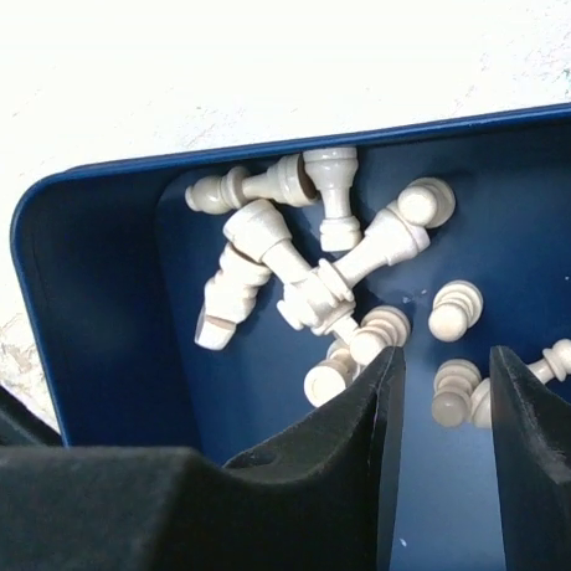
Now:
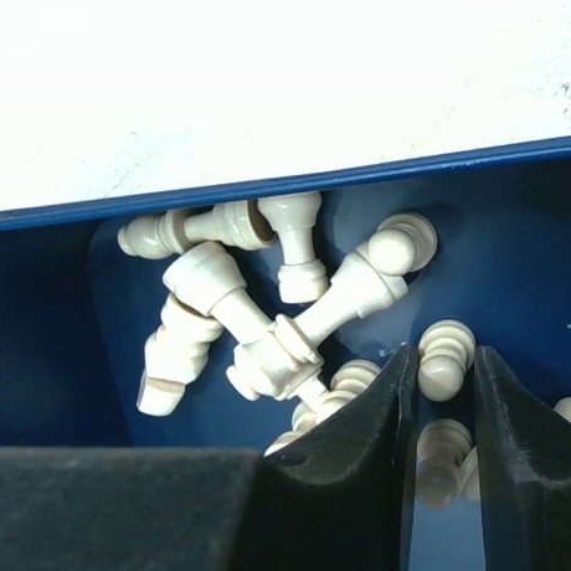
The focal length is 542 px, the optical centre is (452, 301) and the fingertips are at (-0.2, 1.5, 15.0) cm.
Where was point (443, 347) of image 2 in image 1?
[454, 299]
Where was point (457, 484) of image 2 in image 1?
[468, 408]
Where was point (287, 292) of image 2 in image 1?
[327, 242]
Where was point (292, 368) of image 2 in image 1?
[331, 303]
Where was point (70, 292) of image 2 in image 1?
[143, 240]
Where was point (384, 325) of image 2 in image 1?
[407, 276]
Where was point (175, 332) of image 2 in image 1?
[231, 276]
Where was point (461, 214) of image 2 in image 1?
[475, 178]
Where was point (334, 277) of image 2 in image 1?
[367, 230]
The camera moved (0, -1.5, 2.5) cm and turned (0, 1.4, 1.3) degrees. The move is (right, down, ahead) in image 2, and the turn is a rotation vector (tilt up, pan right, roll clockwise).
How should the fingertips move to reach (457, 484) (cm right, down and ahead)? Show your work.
In image 1: (468, 408)
Lens distortion: small
Corrected for the turn = (468, 408) rotated by (0, -1.4, -1.3) degrees = (457, 408)
Disparity in y = 408 − 484 = -76 px
Pixels from centre = 408 − 301 = 107 px
Depth = (focal length × move down − pixels from centre × move ahead) / disparity = (542 × (-1.5) − 107 × 2.5) / (-76) = (-813 − 267.5) / (-76) = -1080.5 / (-76) = 14.2 cm
Right of the camera = (x − centre x) × depth / focal length = (457 − 452) × 14.2 / 542 = 0.1 cm
Down from the camera = (y − centre y) × depth / focal length = (484 − 301) × 14.2 / 542 = 4.8 cm
From the fingertips = (right, down, depth) − fingertips = (0.1, 4.8, 14.2) − (-0.2, 1.5, 15.0) = (0.3, 3.3, -0.8) cm
Is that point where the fingertips would close? maybe
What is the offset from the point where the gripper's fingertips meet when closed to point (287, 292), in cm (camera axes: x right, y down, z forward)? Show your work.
In image 1: (327, 242)
Lens distortion: small
Corrected for the turn = (327, 242) rotated by (0, -1.4, -1.3) degrees = (312, 245)
Disparity in y = 245 − 292 = -47 px
Pixels from centre = 245 − 301 = -56 px
Depth = (focal length × move down − pixels from centre × move ahead) / disparity = (542 × (-1.5) − (-56) × 2.5) / (-47) = (-813 − (-140)) / (-47) = -673 / (-47) = 14.3 cm
Right of the camera = (x − centre x) × depth / focal length = (287 − 452) × 14.3 / 542 = -4.4 cm
Down from the camera = (y − centre y) × depth / focal length = (292 − 301) × 14.3 / 542 = -0.2 cm
From the fingertips = (right, down, depth) − fingertips = (-4.4, -0.2, 14.3) − (-0.2, 1.5, 15.0) = (-4.2, -1.7, -0.7) cm
Is that point where the fingertips would close? maybe
